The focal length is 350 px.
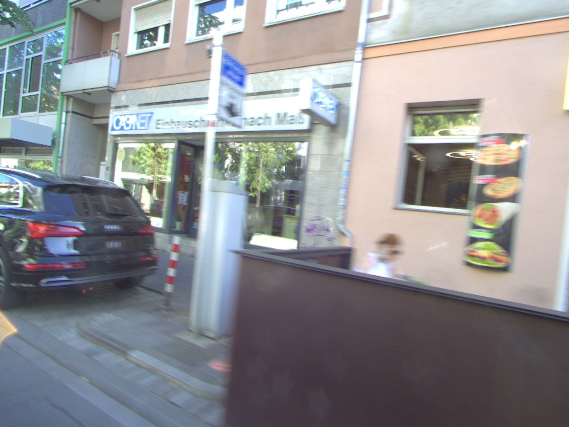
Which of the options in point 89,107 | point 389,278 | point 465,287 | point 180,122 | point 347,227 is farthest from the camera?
point 89,107

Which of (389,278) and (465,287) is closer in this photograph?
(389,278)

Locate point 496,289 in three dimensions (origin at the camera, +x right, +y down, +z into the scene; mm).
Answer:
(3185, 1095, 5153)

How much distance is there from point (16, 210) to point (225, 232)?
98.2 inches

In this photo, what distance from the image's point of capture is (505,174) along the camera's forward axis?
509 cm

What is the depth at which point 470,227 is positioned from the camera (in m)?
5.37

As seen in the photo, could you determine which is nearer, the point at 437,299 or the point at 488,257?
the point at 488,257

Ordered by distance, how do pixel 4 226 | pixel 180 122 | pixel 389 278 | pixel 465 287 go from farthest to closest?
pixel 180 122, pixel 465 287, pixel 4 226, pixel 389 278

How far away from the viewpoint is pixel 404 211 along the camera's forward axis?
5.94 metres

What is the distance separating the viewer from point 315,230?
6.77 metres

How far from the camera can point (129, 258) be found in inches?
182

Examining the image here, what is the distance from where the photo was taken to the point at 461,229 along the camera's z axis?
5.46 metres

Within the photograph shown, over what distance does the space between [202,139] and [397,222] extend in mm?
5166

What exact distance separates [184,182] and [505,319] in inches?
393

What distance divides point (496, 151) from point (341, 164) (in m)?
2.52

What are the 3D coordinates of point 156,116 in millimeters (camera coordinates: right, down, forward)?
(-3338, -2422, 9311)

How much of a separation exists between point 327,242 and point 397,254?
3523 mm

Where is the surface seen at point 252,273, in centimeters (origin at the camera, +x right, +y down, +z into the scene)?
(-67, 121, 738)

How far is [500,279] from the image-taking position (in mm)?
5144

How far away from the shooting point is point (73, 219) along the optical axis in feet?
13.7

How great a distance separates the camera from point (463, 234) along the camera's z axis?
17.9 feet

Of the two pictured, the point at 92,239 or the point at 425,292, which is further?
the point at 425,292

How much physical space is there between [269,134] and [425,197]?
598 cm
